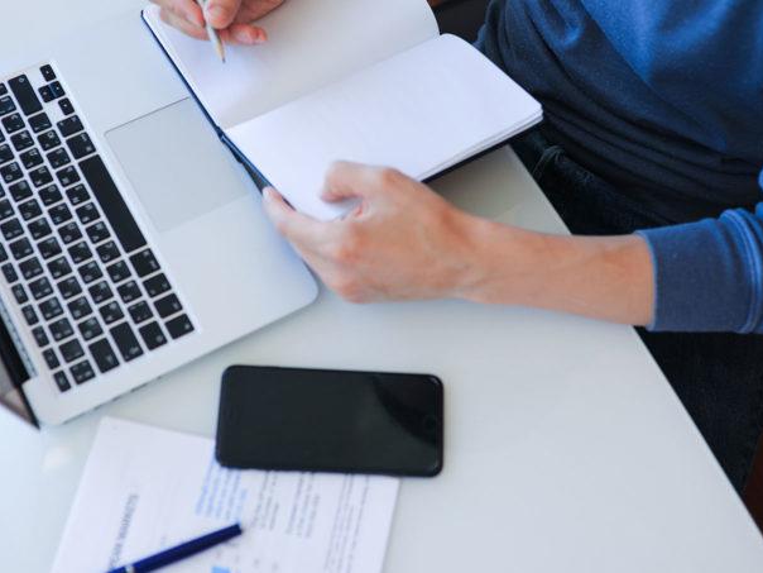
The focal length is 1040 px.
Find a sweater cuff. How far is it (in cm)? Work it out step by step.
Location: (701, 277)
Edges: (686, 224), (718, 330)
Size in the image = √((718 - 686)² + (330 - 224)²) = 111 px
Real size ≈ 8.0 cm
Distance from the camera = focal length · real size / size in the image = 1040 · 8.0 / 111 = 75.0 cm
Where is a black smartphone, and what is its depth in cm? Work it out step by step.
Location: (330, 420)
Edges: (220, 415), (442, 425)
Size in the image = √((442 - 220)² + (425 - 415)²) = 222 px
Real size ≈ 15.4 cm
Distance from the camera = focal length · real size / size in the image = 1040 · 15.4 / 222 = 72.1 cm
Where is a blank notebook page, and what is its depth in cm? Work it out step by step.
Location: (389, 119)
Edges: (249, 156), (518, 86)
Size in the image = √((518 - 249)² + (156 - 86)²) = 278 px
Real size ≈ 20.9 cm
Distance from the camera = focal length · real size / size in the image = 1040 · 20.9 / 278 = 78.2 cm
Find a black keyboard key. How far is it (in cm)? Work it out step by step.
Location: (113, 204)
Edges: (87, 160), (137, 249)
Size in the image = √((137 - 87)² + (249 - 160)²) = 102 px
Real size ≈ 7.7 cm
Distance from the camera = focal length · real size / size in the image = 1040 · 7.7 / 102 = 78.5 cm
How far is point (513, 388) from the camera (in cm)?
74.2
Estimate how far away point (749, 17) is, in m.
0.75
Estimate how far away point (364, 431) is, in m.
0.72
